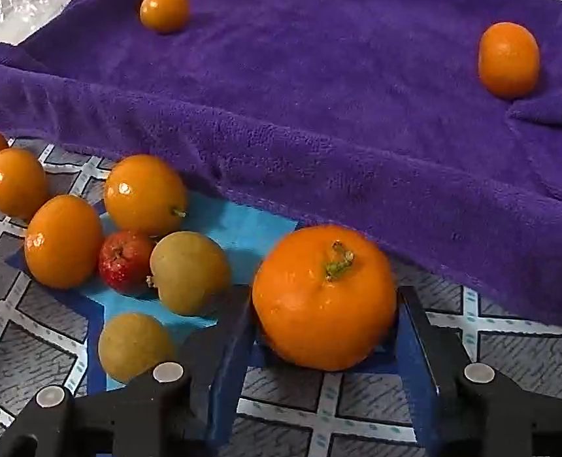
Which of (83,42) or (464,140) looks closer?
(464,140)

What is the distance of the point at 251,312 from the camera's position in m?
0.11

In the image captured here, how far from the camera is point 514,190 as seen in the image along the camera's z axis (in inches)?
4.12

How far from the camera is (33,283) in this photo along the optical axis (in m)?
0.14

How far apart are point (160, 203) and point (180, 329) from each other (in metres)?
0.04

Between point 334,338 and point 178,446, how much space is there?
0.05 m

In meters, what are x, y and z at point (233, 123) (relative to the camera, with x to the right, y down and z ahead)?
(-0.016, -0.035, 0.133)

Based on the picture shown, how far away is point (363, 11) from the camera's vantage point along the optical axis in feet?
0.80

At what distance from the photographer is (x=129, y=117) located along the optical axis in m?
0.15

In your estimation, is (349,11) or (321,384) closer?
(321,384)

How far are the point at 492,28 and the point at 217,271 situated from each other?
0.17 meters

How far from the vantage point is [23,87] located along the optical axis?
0.18 m

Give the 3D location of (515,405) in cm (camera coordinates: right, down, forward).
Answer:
(4.4, 3.5, 6.3)

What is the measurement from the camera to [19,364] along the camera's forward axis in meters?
0.12

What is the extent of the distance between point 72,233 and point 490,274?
0.15 m

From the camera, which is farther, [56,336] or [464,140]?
[464,140]

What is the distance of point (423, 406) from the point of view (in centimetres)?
7.6

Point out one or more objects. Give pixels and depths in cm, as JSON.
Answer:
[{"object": "checked cloth", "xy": [516, 355], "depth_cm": 11.2}, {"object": "purple towel", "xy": [348, 101], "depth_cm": 18.5}]
